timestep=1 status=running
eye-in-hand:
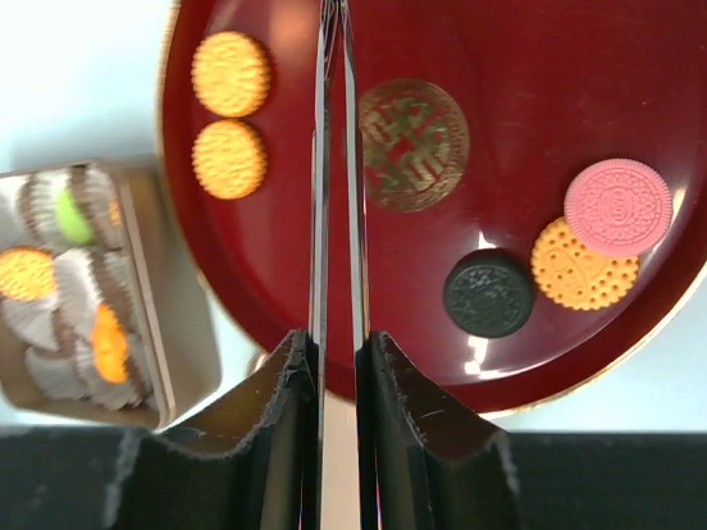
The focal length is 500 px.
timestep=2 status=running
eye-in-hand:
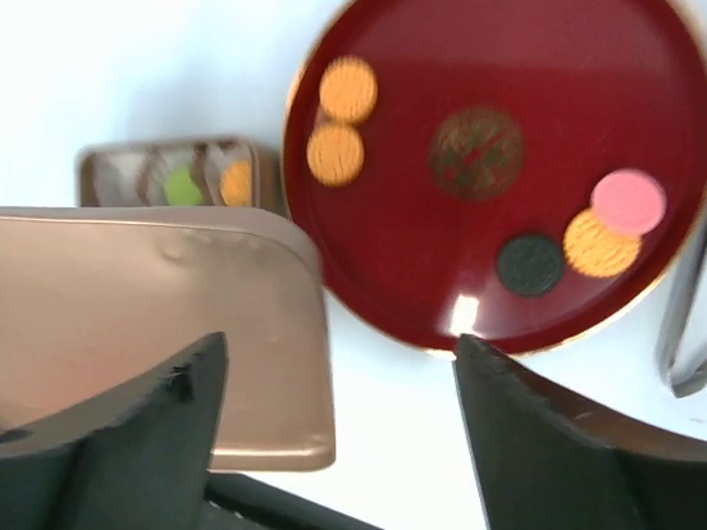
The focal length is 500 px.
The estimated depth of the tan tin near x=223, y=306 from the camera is 18.0 centimetres.
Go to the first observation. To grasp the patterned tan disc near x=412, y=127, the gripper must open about 5.8 centimetres.
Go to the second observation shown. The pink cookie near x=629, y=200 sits 32.8 centimetres from the camera.
